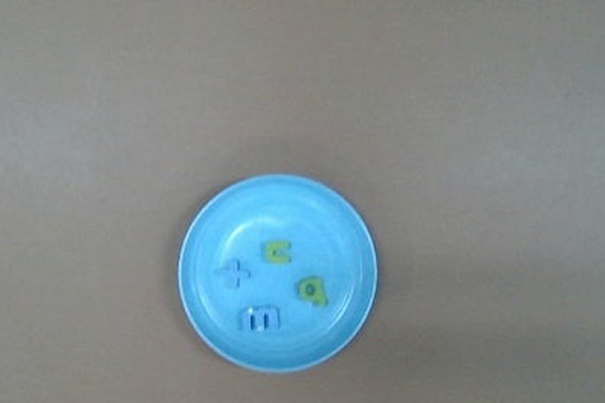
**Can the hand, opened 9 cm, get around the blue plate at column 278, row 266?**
no

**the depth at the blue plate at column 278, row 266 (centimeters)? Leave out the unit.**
61.4

